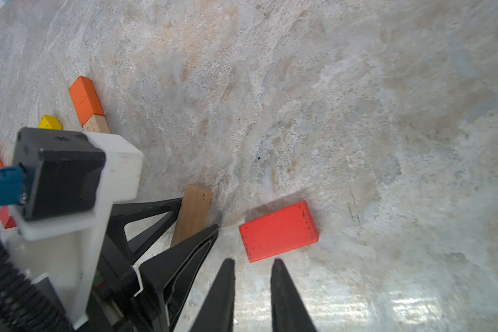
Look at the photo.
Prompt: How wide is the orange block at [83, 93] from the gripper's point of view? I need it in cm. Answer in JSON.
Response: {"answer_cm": 3.3}

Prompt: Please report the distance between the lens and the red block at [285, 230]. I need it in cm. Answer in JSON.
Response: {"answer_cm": 17.8}

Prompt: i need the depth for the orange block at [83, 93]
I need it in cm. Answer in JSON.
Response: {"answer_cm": 29.0}

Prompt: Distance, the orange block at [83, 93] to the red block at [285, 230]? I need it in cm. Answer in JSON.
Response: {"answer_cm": 30.1}

